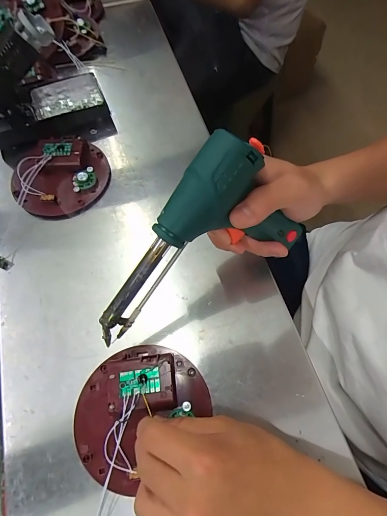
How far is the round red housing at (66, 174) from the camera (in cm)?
37.3
